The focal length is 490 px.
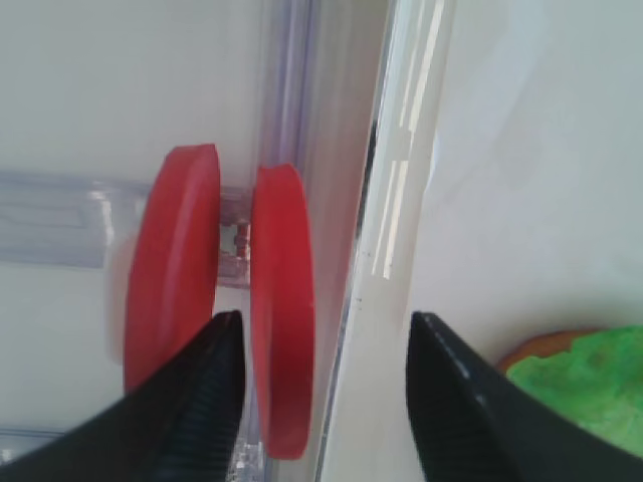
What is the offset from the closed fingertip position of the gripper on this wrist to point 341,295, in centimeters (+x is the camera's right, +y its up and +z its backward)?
(0.6, -0.2, -7.4)

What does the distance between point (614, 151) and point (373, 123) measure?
87 mm

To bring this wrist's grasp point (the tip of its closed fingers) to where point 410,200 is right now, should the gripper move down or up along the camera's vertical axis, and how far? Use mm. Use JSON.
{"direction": "up", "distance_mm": 35}

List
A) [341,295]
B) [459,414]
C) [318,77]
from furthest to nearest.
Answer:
[341,295]
[318,77]
[459,414]

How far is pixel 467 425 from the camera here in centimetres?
7.8

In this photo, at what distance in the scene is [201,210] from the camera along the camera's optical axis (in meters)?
0.123

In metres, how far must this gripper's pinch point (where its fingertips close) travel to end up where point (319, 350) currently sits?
0.085

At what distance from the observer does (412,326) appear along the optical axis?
0.361 feet

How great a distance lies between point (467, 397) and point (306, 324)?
35 millimetres

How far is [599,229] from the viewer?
189 millimetres

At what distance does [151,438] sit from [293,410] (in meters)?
0.043

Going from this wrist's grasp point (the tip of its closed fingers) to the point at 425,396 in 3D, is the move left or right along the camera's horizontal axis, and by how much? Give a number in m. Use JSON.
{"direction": "right", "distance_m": 0.020}

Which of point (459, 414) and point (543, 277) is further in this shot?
point (543, 277)

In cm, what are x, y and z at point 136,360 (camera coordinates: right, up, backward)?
(-3.7, -2.8, -9.9)

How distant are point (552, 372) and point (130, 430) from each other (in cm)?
16.7

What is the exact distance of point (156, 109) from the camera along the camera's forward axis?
167mm

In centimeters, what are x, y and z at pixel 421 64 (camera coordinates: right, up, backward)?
(3.3, 5.2, -16.5)

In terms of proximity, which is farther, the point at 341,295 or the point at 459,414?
the point at 341,295

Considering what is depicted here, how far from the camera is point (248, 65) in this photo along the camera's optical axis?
0.163 m

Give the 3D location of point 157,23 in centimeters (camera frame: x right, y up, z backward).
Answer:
(-5.2, 6.2, -15.7)

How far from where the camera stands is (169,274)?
99mm

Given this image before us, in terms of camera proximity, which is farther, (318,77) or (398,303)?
(398,303)

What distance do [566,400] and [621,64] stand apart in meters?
0.126

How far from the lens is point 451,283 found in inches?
7.69

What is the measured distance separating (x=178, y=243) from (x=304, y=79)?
8.5 cm

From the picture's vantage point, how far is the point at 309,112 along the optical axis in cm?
16.9

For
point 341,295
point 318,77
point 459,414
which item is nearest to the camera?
point 459,414
